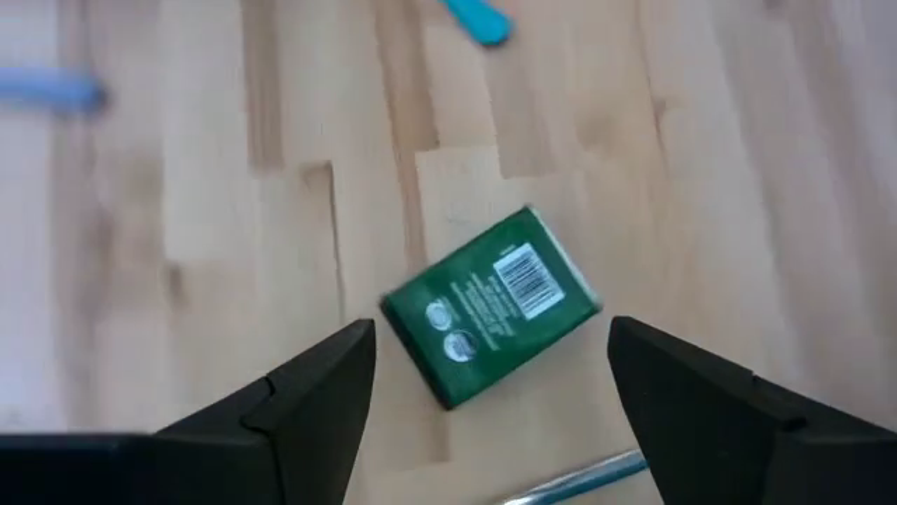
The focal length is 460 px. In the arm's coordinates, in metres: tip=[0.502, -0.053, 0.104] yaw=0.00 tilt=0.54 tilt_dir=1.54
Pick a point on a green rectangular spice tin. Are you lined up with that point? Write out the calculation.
Green rectangular spice tin: at (494, 303)
Where the gripper would land: (473, 340)
Offset right in the picture: about 0.009 m
Offset up in the picture: about 0.016 m
Picture right, in the arm's axes = (cos(yaw), sin(yaw)) = (cos(0.00), sin(0.00)) = (1.000, 0.000)
Picture up, in the arm's axes = (-sin(yaw), cos(yaw)) = (0.000, 1.000)
Move = offset right * picture right + offset up * picture up = 0.009 * (1.000, 0.000) + 0.016 * (0.000, 1.000) = (0.009, 0.016) m
New position = tip + move = (0.502, -0.053) + (0.009, 0.016) = (0.511, -0.037) m
Length of the move = sqrt(0.009^2 + 0.016^2) = 0.018 m
Lined up (within 0.02 m)? 0.018 < 0.02, so yes
